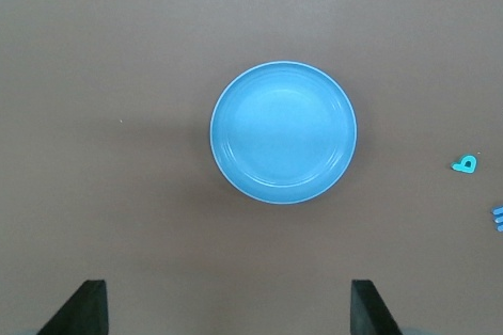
[INFO] the blue plate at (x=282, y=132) from gripper fingertips: 16 inches
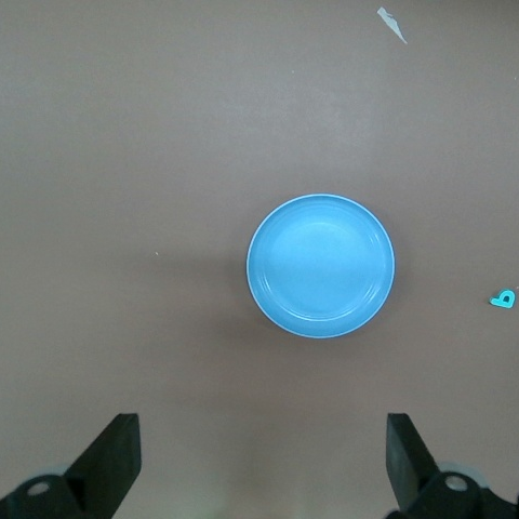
[INFO] the empty blue plate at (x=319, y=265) from gripper fingertips: 16 inches
